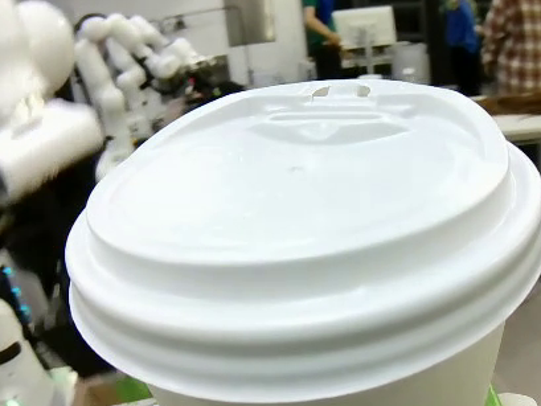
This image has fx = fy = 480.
Find the difference in distance from the camera, point <340, 5> versus point <87, 172>. (in feet) -> 18.3
Find the difference in distance from the camera, point <332, 64> versus point <180, 46>. (in feet) -> 6.7
Find the difference in distance from the camera, point <476, 27> versus point <524, 102>. (in feet) -> 6.7
depth of point <134, 124>
(in feet) -> 8.9
How far is point <340, 5> away from point <476, 27>, in feet? -> 7.9
